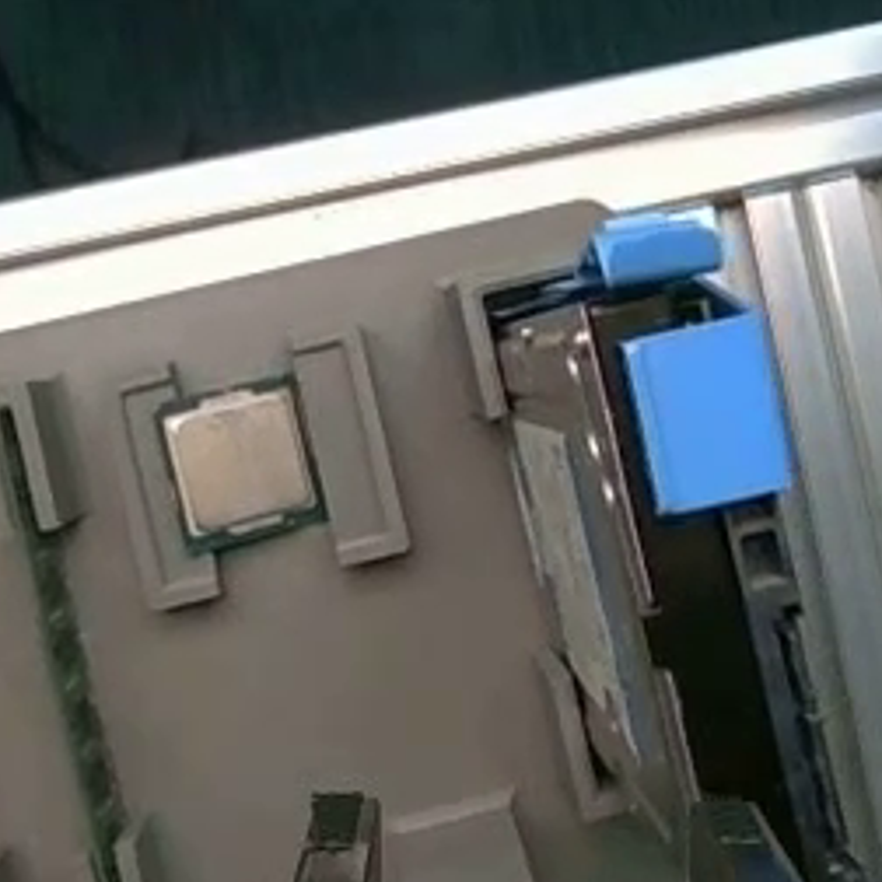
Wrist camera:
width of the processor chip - 3.2 cm.
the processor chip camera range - 34.0 cm.
